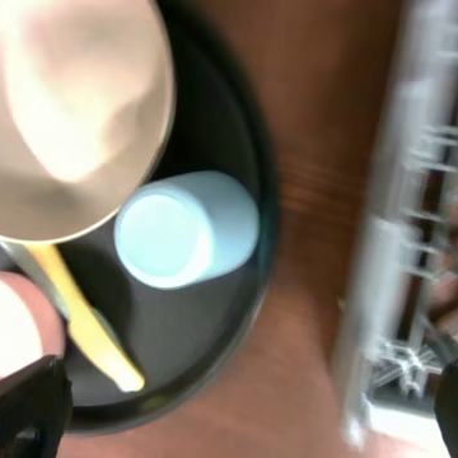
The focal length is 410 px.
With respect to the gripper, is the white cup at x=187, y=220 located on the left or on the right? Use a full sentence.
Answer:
The lateral correction needed for the white cup at x=187, y=220 is to the left.
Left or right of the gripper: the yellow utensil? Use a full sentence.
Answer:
Aligning the TCP with the yellow utensil requires a shift to the left.
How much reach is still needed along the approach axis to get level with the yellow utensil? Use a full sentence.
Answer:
Along the gripper's pointing direction, the yellow utensil lies ahead of the fingertips by 0.179 m.
